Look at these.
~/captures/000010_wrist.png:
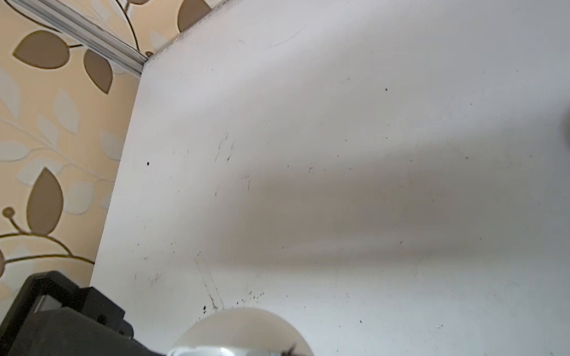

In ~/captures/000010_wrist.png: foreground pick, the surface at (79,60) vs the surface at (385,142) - the surface at (385,142)
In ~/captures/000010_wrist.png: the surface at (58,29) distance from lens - 648 mm
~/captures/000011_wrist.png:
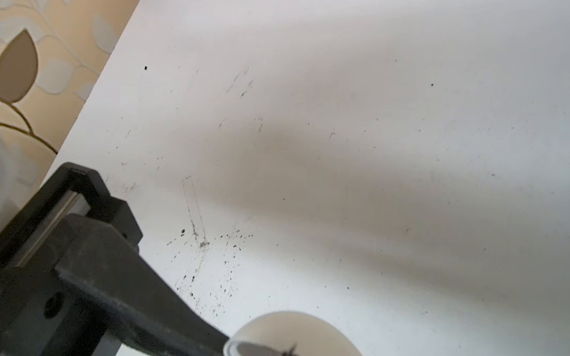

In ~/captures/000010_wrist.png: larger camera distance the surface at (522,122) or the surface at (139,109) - the surface at (139,109)
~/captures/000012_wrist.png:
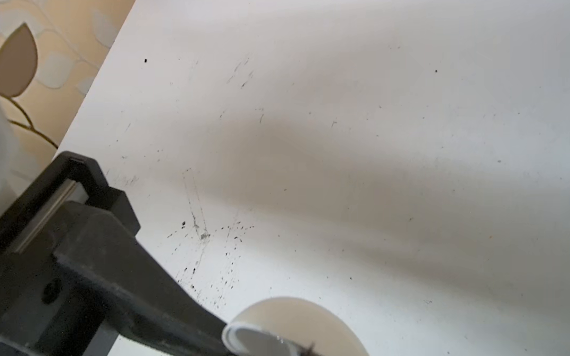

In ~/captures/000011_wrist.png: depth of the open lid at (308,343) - 103 mm
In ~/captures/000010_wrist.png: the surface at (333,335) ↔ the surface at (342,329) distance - 9 mm
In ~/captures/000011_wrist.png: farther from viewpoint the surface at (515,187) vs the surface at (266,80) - the surface at (266,80)
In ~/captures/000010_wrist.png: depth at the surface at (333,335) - 274 mm
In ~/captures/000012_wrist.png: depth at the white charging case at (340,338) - 104 mm
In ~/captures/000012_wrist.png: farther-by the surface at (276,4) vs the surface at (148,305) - 330 mm
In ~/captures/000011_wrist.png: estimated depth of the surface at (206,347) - 110 mm
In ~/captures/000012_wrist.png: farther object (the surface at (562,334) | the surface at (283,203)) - the surface at (283,203)
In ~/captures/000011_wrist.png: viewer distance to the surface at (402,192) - 293 mm
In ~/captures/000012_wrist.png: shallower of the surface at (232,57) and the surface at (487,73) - the surface at (487,73)
